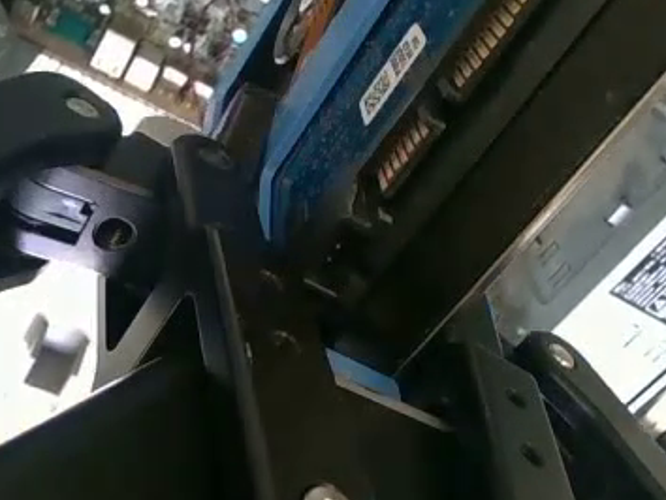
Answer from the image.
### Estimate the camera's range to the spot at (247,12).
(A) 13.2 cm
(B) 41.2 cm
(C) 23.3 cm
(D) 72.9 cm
B

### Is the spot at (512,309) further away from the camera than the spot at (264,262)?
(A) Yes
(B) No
A

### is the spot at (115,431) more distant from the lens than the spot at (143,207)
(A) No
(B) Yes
A

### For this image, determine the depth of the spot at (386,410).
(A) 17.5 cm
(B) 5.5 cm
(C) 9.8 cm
C

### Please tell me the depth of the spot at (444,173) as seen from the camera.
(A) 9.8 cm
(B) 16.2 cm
A

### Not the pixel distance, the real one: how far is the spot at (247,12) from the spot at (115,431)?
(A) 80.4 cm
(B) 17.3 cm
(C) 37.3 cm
C

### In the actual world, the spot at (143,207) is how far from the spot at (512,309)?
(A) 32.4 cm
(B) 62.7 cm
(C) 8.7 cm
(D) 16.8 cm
A

